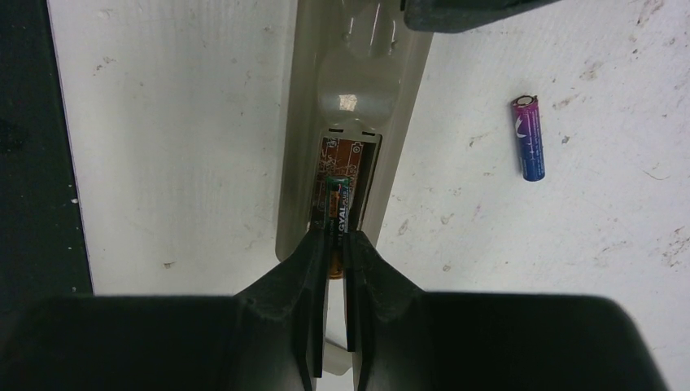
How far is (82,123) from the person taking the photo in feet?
0.461

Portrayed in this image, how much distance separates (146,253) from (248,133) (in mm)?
86

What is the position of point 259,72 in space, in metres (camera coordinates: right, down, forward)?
(-0.033, -0.049, 0.140)

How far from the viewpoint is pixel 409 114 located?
14.1 cm

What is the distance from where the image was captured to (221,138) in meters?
0.152

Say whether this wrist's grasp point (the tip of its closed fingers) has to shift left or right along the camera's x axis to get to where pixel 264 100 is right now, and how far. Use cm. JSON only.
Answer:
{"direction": "left", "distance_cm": 2.9}

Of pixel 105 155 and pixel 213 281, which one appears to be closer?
pixel 105 155

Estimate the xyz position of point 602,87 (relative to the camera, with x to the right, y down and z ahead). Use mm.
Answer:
(121, -50, 163)

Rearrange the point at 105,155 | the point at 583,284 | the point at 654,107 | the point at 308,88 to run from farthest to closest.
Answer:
the point at 583,284 → the point at 654,107 → the point at 105,155 → the point at 308,88

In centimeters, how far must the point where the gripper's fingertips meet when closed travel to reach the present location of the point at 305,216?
1.6

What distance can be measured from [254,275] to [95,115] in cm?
10.7

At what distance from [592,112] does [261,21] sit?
15.8cm

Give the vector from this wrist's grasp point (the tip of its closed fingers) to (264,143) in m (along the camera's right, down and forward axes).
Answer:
(-0.031, -0.041, 0.006)

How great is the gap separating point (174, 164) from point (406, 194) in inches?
4.34

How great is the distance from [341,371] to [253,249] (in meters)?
0.122

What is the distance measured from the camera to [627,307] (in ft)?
0.858

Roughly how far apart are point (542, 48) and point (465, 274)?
131 mm

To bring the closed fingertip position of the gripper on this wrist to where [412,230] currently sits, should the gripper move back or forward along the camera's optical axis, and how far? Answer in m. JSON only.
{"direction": "forward", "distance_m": 0.044}

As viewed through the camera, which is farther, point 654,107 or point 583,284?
point 583,284

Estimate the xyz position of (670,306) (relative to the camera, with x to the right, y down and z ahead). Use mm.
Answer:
(252, 86, 268)

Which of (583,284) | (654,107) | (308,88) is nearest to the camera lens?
(308,88)

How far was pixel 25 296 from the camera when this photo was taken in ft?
0.598

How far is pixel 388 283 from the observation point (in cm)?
8.9

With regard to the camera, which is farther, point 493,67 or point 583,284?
point 583,284

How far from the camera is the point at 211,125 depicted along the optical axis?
0.486 feet

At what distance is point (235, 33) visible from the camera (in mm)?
131

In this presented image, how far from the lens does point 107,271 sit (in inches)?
7.12
